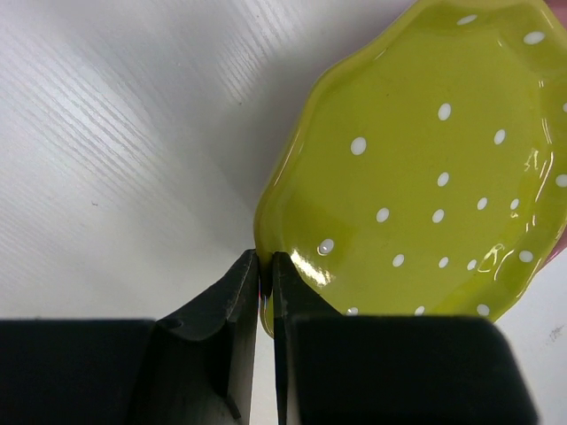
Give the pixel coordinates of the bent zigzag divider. not in frame
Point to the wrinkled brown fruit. not in view
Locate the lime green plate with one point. (416, 168)
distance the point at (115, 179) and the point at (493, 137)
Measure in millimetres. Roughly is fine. about 189 mm
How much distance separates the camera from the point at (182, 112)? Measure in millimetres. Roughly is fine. about 163 mm
